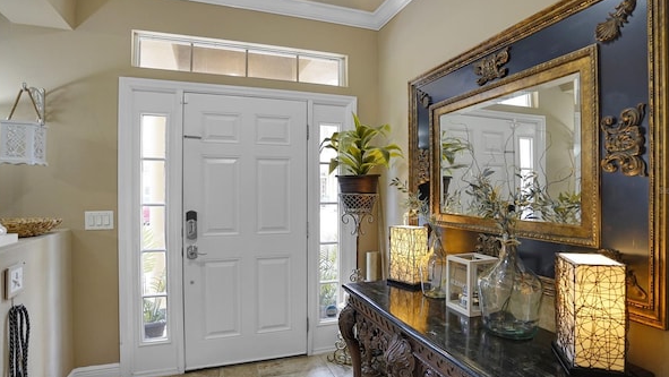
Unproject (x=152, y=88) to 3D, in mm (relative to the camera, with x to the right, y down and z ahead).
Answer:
(-1287, -703, 2495)

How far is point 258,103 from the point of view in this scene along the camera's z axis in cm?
274

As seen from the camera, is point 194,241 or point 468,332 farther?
point 194,241

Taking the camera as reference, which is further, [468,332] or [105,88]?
[105,88]

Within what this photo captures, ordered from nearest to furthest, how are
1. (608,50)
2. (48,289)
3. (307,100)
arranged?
(608,50) < (48,289) < (307,100)

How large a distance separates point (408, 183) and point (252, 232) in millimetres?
1232

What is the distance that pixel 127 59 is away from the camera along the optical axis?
8.07ft

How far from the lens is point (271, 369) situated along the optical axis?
2.63 m

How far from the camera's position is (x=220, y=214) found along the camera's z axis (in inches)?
104

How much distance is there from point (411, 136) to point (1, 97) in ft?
8.68

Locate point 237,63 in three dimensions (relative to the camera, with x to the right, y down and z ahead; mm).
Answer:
(-757, -968, 2749)

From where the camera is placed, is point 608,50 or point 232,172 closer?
point 608,50

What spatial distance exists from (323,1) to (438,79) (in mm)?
1229

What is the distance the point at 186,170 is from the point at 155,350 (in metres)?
1.30

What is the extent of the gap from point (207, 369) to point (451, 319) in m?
1.98

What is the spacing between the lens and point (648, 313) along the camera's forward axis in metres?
1.12

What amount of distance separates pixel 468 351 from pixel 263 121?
2.13 metres

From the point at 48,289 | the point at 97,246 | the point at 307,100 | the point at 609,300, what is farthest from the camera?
the point at 307,100

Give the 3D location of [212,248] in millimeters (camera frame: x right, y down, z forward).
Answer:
(-911, 447, 2629)

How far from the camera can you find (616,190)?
1.21 m

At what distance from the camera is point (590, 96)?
1298 millimetres

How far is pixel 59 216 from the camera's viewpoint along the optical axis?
7.61 ft

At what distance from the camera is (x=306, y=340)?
9.35 ft
